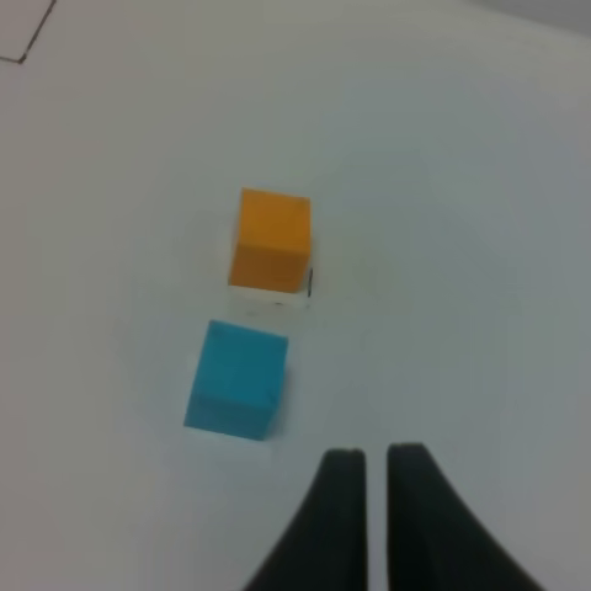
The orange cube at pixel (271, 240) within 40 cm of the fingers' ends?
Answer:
yes
